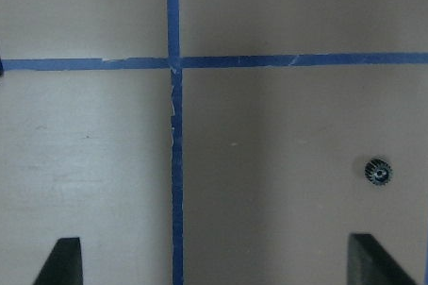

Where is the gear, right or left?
right
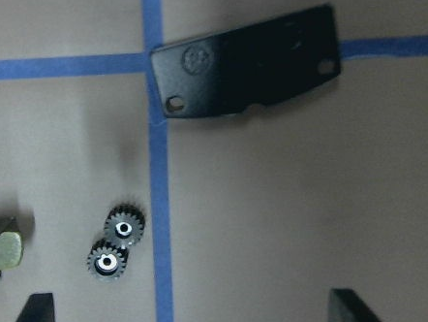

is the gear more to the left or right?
left
